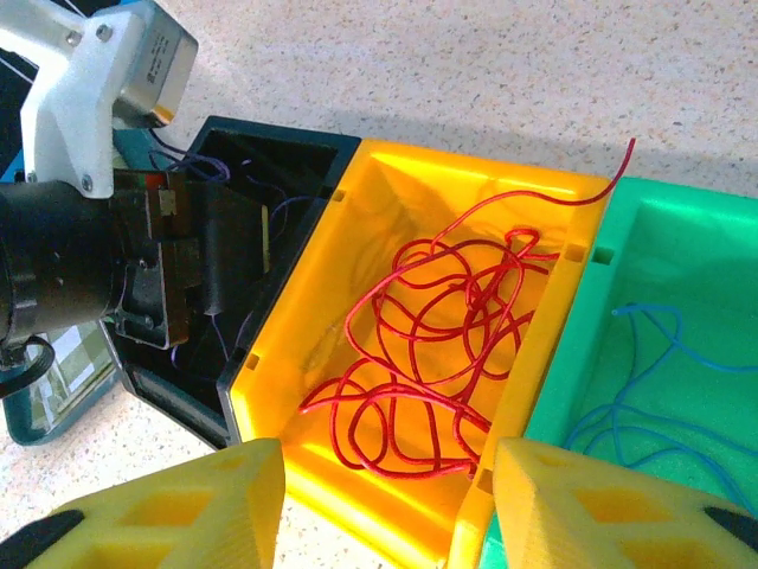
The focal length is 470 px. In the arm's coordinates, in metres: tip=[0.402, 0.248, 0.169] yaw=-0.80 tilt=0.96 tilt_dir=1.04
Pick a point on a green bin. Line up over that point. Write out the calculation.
Green bin: pixel (663, 262)
Going straight down, the gripper lands at: (468, 482)
Error right in the image ≈ 0.086 m
Error up in the image ≈ 0.086 m
Image right, in the arm's axes = (cos(yaw), sin(yaw)) = (cos(-0.80), sin(-0.80)) = (0.697, -0.717)
Image up, in the arm's axes = (-sin(yaw), cos(yaw)) = (0.717, 0.697)
Move = error right × image right + error up × image up = 0.086 × (0.697, -0.717) + 0.086 × (0.717, 0.697) = (0.122, -0.002) m
New position = tip + move = (0.402, 0.248) + (0.122, -0.002) = (0.524, 0.246) m
Length of the move = √(0.122² + (-0.002)²) = 0.122 m
Lined up already (within 0.02 m)? 0.122 ≥ 0.02, so no
